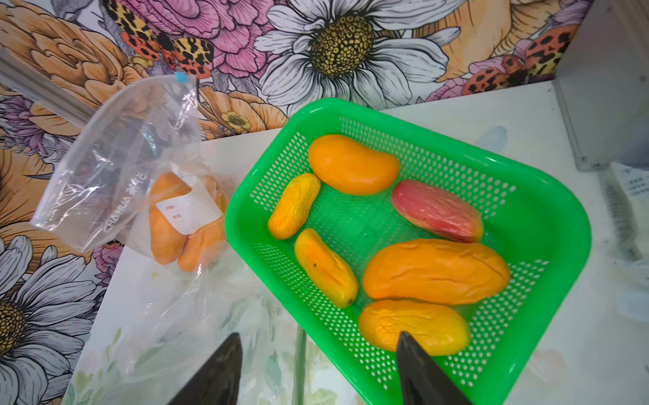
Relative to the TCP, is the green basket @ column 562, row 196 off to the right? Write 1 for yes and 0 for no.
1
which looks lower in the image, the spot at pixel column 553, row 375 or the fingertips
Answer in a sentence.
The spot at pixel column 553, row 375 is lower in the image.
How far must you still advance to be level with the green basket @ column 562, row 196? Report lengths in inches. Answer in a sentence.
For the fingertips to be even with the green basket @ column 562, row 196, the arm must advance 5.2 inches.
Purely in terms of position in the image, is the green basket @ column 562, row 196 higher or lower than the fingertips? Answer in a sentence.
The green basket @ column 562, row 196 is higher in the image.
